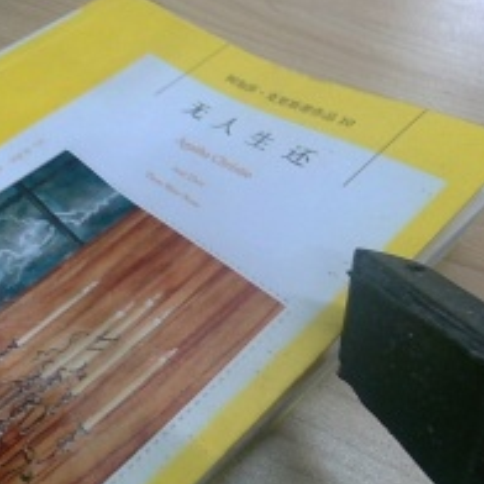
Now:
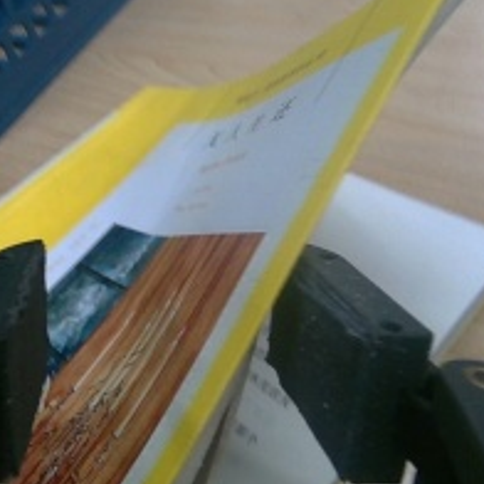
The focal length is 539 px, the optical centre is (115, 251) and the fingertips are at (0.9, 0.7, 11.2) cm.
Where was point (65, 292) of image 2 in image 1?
[2, 214]
